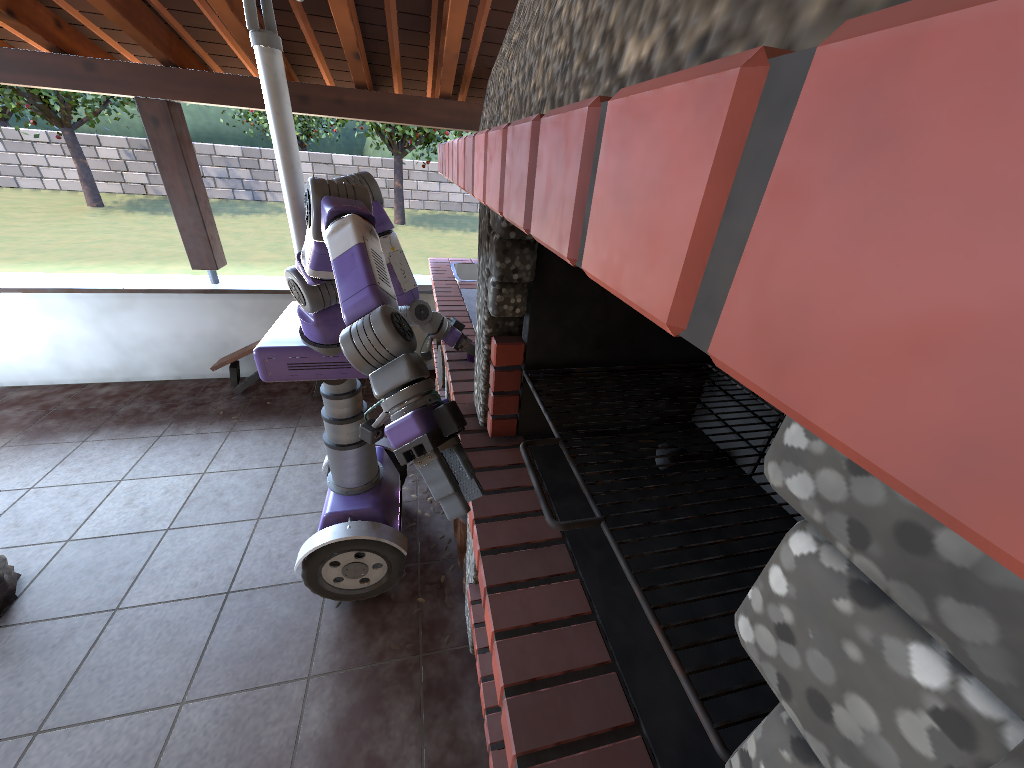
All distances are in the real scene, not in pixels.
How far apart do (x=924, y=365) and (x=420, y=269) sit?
5.874 meters

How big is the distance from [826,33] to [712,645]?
613 mm

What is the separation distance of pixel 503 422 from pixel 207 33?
2.557 meters

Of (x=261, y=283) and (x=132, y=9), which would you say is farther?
(x=261, y=283)

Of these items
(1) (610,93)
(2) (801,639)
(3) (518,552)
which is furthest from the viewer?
(3) (518,552)

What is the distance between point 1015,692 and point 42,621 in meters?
2.159

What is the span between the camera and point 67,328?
228.0 cm

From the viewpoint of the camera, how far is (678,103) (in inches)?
3.02

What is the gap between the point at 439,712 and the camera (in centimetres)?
113.8

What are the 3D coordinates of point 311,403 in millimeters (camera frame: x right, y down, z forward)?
(-1273, 124, 2447)

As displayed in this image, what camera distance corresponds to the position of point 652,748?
0.407m

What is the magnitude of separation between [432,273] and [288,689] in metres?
1.743

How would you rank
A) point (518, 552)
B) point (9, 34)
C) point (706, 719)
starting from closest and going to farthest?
1. point (706, 719)
2. point (518, 552)
3. point (9, 34)

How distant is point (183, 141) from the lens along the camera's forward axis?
2039 mm

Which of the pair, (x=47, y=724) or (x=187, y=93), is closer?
(x=47, y=724)

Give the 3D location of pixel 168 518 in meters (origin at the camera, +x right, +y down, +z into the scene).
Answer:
(-1.463, 0.573, 1.641)

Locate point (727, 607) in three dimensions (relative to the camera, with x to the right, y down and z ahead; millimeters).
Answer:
(306, 317, 547)

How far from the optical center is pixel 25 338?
225.9cm

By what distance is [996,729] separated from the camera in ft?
0.299

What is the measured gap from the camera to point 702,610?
540 millimetres

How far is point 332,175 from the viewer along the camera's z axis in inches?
410.36

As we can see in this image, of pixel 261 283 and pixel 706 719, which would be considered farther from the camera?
pixel 261 283

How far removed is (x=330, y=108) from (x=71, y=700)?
2591 mm
